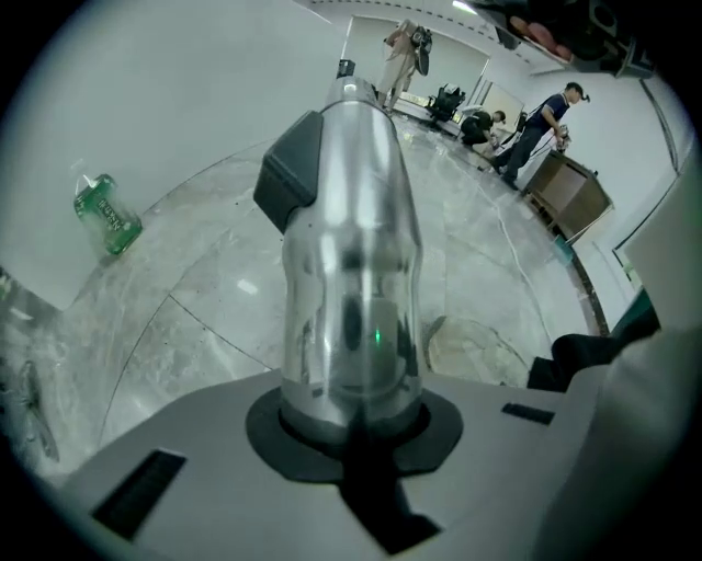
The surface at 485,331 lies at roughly two hundred fifty-one millimetres from the camera.
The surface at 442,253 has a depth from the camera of three hundred thirty-four millimetres.
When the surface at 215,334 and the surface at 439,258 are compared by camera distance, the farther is the surface at 439,258.
